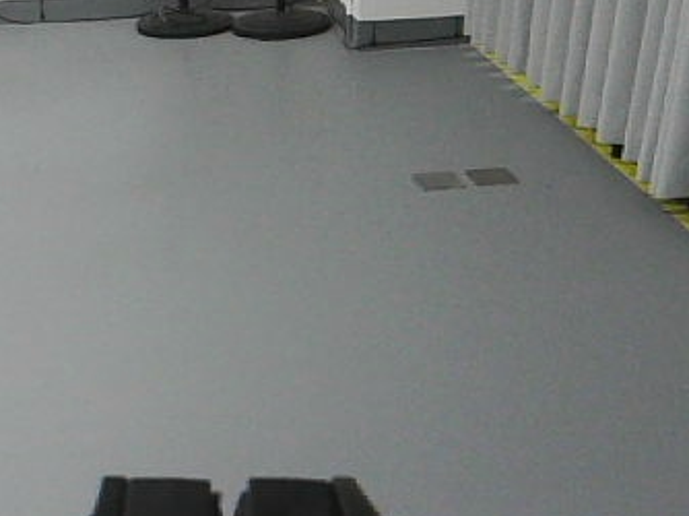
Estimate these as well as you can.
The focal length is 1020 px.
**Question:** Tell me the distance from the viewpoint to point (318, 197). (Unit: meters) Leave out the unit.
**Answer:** 2.50

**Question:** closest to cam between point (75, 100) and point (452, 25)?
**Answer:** point (75, 100)

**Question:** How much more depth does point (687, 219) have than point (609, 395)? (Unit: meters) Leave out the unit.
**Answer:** 0.62

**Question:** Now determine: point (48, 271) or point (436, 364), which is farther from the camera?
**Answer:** point (48, 271)

